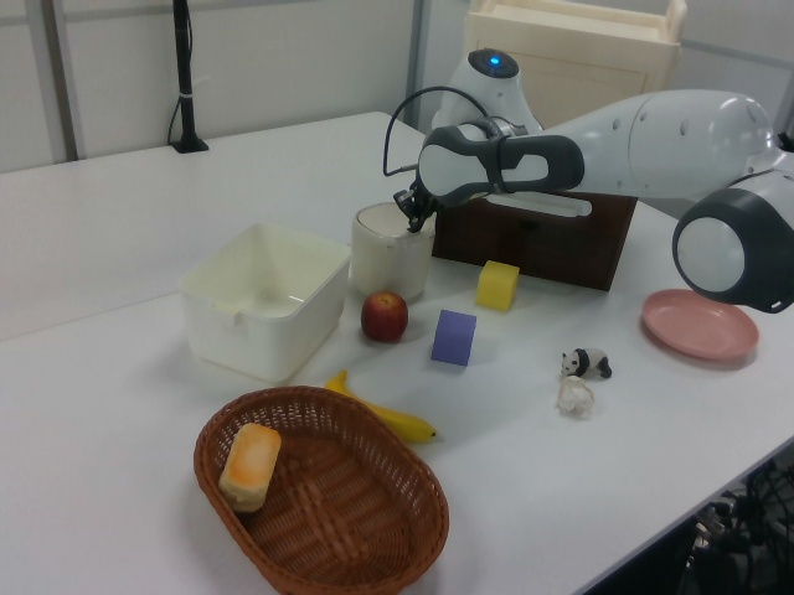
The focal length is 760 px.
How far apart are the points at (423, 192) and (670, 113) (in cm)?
49.2
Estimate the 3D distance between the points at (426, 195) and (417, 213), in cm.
5.6
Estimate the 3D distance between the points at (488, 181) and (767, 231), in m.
0.342
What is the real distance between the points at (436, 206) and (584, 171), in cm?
42.9
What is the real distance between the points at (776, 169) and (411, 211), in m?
0.601
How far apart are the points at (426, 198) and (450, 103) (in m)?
0.201
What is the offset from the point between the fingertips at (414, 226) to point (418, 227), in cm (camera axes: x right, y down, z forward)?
0.6, 0.3, -1.4
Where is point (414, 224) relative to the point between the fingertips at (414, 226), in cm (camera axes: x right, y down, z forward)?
0.0, 0.0, -1.8
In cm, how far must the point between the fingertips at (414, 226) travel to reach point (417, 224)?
2.2
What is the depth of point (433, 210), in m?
1.232
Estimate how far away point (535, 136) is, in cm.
84.0
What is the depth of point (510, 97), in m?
0.974
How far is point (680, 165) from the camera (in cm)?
72.6
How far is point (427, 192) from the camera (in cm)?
117.6
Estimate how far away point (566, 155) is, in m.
0.806
